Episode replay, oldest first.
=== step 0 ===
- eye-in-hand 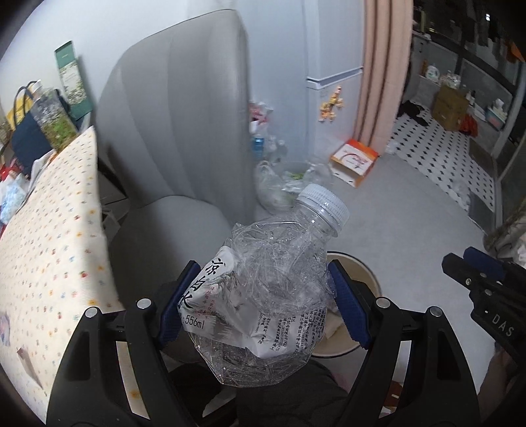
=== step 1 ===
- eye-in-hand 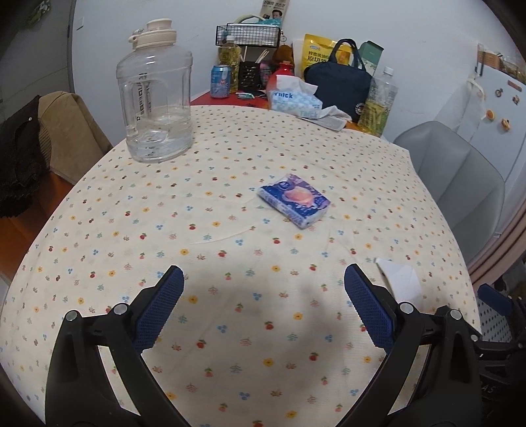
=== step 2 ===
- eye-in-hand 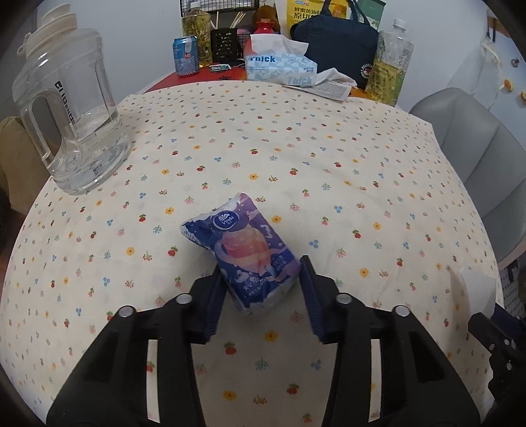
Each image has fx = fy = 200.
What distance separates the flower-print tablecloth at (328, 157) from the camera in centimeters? About 21.1 cm
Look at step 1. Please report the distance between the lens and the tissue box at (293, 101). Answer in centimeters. About 47.6 cm
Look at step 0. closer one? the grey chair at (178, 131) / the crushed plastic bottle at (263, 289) The crushed plastic bottle
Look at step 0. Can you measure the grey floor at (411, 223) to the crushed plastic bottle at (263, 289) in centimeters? About 113.7 cm
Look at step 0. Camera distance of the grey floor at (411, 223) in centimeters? About 88.6 cm
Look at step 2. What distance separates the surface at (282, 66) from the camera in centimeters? About 31.6 cm
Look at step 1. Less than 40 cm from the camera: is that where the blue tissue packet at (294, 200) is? Yep
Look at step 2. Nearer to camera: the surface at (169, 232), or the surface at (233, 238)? The surface at (233, 238)
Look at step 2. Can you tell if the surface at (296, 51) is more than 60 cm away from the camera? Nope
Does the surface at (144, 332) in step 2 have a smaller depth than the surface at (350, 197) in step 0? Yep
